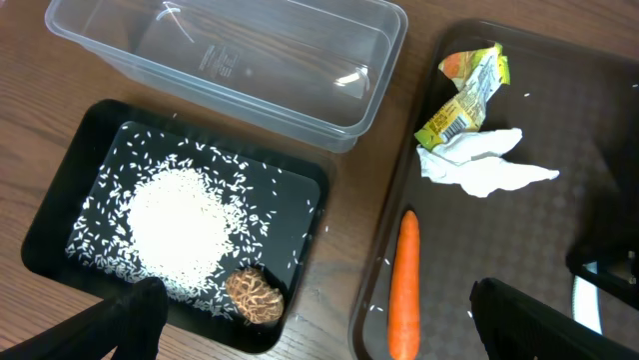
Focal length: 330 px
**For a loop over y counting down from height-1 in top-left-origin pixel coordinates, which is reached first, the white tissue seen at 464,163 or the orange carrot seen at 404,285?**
the orange carrot

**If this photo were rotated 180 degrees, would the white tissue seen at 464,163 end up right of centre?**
no

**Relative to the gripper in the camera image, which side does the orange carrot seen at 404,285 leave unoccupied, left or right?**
left

